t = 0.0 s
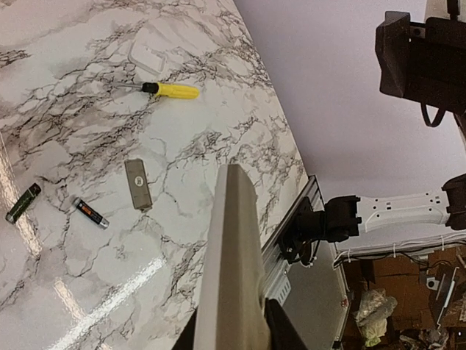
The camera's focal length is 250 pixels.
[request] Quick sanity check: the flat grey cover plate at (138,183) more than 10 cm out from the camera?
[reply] yes
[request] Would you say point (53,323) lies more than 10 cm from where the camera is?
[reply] yes
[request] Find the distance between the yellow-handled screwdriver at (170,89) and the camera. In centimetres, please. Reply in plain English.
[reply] I'd say 31.9 cm.
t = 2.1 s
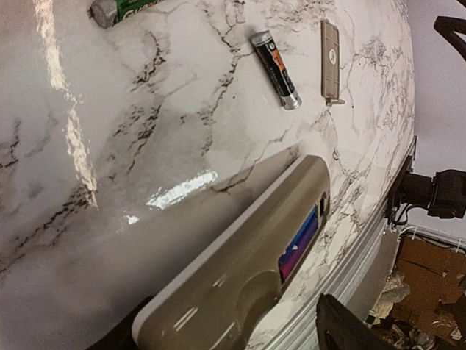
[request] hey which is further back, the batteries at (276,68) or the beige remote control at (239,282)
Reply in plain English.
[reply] The batteries lies farther out.
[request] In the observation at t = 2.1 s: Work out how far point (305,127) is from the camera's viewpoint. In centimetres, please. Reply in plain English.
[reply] I'd estimate 14.5 cm.
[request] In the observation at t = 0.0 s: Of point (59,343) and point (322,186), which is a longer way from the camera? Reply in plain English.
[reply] Point (322,186) is further away.
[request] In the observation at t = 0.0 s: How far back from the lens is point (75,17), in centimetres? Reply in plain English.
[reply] Estimated at 22.8 cm.
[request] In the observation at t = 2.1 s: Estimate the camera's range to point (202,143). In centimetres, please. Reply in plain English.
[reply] Its depth is about 9.7 cm.
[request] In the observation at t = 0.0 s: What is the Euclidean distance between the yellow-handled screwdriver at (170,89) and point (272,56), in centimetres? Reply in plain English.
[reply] Around 43.3 cm.
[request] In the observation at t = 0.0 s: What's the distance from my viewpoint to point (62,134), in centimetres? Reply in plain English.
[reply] Point (62,134) sits about 20.8 cm away.
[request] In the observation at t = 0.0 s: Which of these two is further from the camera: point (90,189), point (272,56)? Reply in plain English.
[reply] Point (272,56) is further away.
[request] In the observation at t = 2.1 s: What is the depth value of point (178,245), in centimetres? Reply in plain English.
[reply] Roughly 9.8 cm from the viewpoint.
